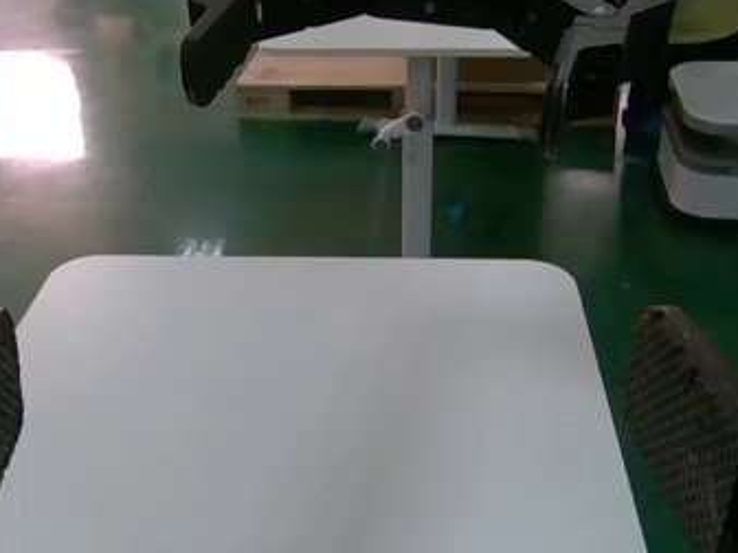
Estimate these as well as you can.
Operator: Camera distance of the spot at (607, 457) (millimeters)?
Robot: I'd say 749 millimeters.
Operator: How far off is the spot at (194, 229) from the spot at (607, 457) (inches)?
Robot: Around 56.8 inches.
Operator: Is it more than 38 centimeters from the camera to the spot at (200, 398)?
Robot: yes
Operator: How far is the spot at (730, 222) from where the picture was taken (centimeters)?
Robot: Close to 198.8 centimeters.
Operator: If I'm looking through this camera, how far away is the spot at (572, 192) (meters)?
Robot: 2.071 meters.
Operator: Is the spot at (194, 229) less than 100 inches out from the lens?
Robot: yes
